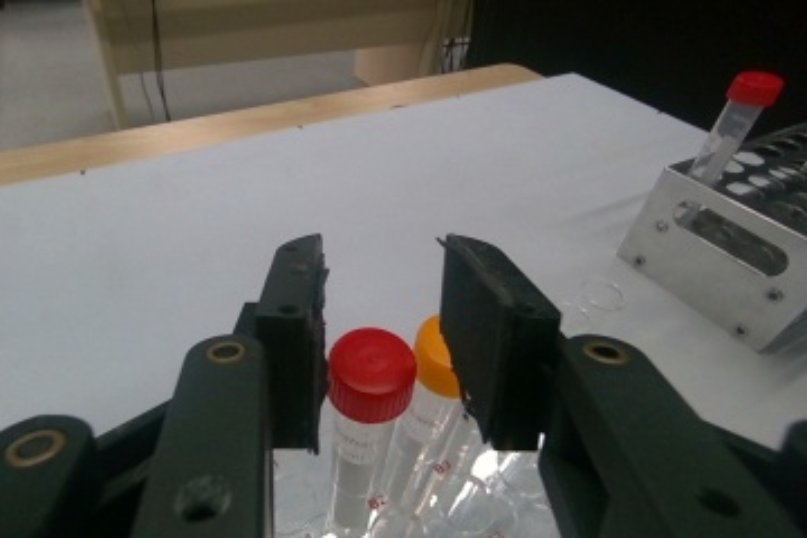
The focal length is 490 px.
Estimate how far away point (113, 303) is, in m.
0.294
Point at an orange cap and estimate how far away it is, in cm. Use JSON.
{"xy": [433, 364], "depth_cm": 10.6}
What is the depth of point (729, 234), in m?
0.292
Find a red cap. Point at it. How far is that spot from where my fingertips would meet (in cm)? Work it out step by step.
Where the fingertips would meet: pixel (377, 277), depth ≈ 11.2 cm
Red cap: pixel (370, 357), depth ≈ 9.9 cm
Forward = object depth - fingertip depth = 9.9 - 11.2 = -1.3 cm
Right of the fingertips ≈ -0.2 cm
Down from the fingertips ≈ 1.6 cm
Total distance = √(forward² + right² + down²) = √((-1.3)² + (-0.2)² + 1.6²) = 2.1 cm
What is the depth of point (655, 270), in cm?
32.9
